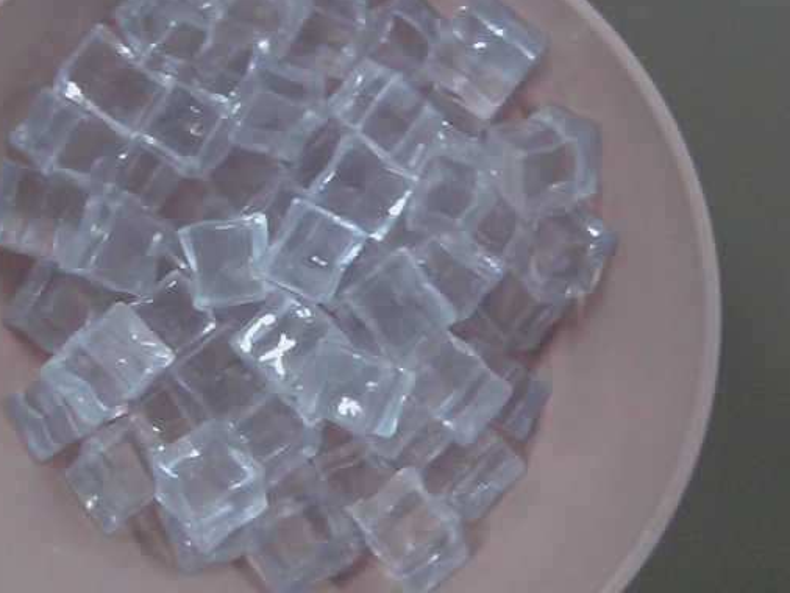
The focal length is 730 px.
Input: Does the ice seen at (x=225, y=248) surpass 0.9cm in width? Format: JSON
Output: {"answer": true}
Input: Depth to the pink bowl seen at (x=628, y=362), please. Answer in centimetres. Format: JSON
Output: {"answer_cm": 19.5}
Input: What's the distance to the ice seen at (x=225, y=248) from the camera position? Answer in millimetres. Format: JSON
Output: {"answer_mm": 204}
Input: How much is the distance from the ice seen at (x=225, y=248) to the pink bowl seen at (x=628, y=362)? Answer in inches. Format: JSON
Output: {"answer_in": 4.5}
